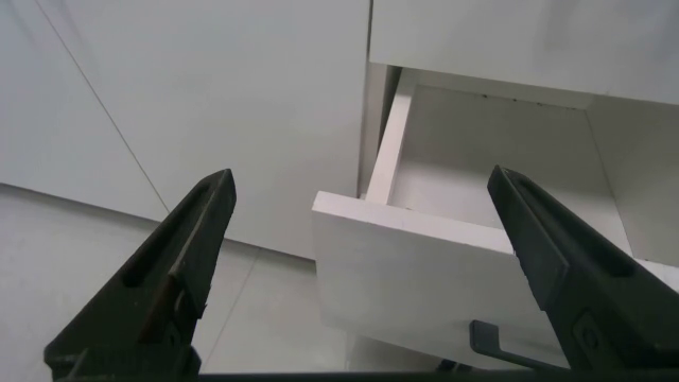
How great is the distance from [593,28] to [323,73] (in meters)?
0.222

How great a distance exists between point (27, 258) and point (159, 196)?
1.302ft

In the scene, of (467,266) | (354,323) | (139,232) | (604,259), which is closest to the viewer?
(604,259)

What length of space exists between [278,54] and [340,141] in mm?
116

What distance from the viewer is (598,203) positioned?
17.31 inches

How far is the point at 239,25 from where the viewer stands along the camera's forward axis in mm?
320

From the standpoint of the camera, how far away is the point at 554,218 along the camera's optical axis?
97 millimetres

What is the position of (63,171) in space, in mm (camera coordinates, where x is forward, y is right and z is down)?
(600, -483, -42)

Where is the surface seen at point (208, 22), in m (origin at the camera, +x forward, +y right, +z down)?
(0.324, -0.122, -0.163)

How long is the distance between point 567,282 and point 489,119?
1.593 feet

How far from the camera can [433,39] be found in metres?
0.286

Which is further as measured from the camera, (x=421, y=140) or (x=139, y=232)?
(x=139, y=232)

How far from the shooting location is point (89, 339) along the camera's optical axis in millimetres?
65

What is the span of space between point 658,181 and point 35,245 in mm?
1078

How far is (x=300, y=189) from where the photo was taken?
18.72 inches

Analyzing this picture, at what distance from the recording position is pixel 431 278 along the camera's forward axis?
0.797 feet

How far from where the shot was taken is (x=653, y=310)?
68 millimetres

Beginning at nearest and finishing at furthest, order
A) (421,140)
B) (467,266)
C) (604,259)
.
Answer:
(604,259)
(467,266)
(421,140)

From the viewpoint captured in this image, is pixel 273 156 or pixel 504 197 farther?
pixel 273 156

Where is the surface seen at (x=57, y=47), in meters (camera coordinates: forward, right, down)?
(0.393, -0.323, -0.171)

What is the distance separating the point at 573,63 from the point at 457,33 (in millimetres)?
96

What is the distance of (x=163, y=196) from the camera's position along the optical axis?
57.8 centimetres

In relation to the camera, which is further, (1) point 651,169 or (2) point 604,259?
(1) point 651,169
